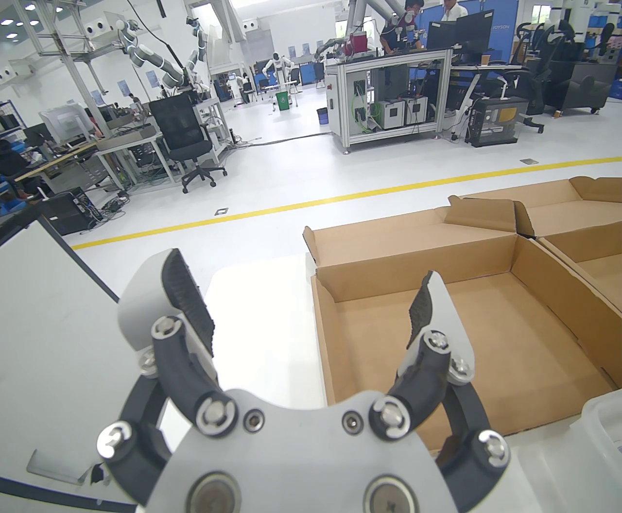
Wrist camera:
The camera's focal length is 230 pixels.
farther from camera: the point at <501, 33> than the point at <126, 96>? Answer in JSON.
=> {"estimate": false}
Tell me how far into the scene the point at <505, 143> sits, measured from the camera. Answer in m. Answer in JSON.
=> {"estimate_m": 2.4}
Where along the depth axis is the point at <518, 162>, counting from the camera, in m? Answer in JSON.
=> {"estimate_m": 2.1}
From the camera's point of view, which is nearer: the point at <487, 216> or the point at <139, 42>? Answer in JSON.
=> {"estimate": "point at <487, 216>"}
